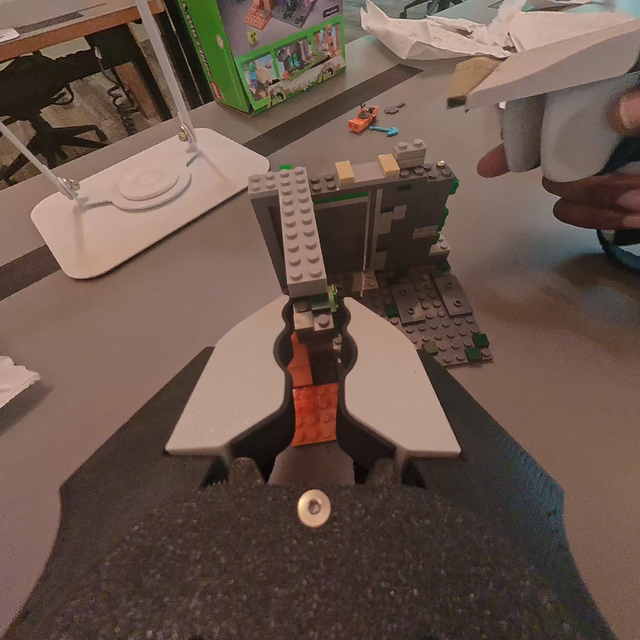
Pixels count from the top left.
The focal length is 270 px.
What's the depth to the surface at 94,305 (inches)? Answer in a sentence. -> From the lens, the surface at 94,305 is about 8.7 in away.
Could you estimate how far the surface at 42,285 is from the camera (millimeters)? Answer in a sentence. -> From the lens, the surface at 42,285 is about 238 mm away.
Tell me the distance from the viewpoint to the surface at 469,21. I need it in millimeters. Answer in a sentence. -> From the lens, the surface at 469,21 is about 534 mm away.
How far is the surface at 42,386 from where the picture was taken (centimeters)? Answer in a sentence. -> The distance from the camera to the surface at 42,386 is 18.7 cm.
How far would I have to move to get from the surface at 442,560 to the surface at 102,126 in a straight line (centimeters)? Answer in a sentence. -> The straight-line distance between the surface at 442,560 and the surface at 102,126 is 300.8 cm.
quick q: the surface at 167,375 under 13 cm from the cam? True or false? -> False
